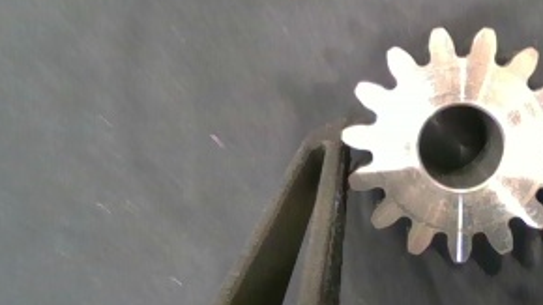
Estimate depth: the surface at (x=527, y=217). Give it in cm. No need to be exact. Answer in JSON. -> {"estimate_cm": 10}
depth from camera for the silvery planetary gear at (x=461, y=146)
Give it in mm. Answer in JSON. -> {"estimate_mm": 115}
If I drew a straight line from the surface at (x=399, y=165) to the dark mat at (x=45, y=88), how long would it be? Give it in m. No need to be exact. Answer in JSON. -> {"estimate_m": 0.08}
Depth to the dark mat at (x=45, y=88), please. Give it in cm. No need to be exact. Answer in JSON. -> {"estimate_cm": 14}
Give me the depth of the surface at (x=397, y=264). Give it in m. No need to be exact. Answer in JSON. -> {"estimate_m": 0.13}
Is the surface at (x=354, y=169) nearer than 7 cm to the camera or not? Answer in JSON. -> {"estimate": false}
